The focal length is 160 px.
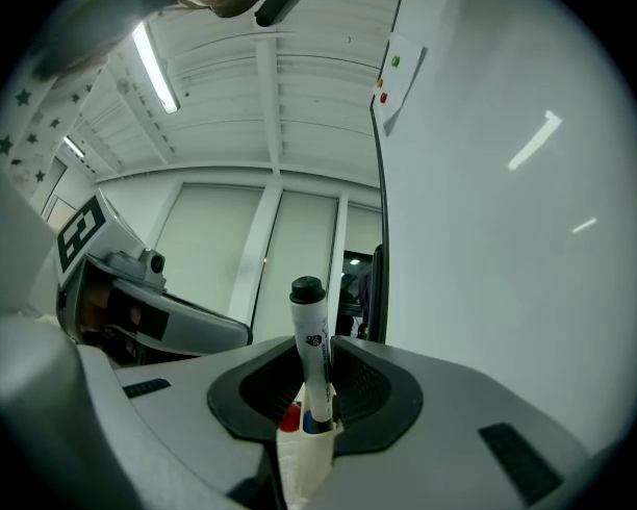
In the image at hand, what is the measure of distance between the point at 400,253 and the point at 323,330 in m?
0.166

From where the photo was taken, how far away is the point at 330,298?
1645mm

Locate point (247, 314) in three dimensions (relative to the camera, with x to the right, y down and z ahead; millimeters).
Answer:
(-751, 632, 1520)

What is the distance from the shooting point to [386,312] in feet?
0.659

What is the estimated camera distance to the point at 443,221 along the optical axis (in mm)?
122

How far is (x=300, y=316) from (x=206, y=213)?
2.444 meters

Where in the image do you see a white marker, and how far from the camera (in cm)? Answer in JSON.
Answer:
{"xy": [311, 345], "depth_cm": 7.7}

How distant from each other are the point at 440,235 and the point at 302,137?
1.982m

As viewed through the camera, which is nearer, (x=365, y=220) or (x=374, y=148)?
(x=374, y=148)

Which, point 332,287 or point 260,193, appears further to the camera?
point 260,193

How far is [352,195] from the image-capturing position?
1.926 m

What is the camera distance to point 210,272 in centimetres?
170.0

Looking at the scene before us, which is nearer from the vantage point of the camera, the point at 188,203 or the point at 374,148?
the point at 374,148

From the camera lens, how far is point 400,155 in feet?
0.708

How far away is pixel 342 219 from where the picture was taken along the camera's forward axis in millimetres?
1872

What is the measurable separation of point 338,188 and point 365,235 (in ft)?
2.269

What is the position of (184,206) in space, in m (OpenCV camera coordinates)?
(-1.999, -0.725, 1.883)

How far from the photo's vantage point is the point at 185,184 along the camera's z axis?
1.971m
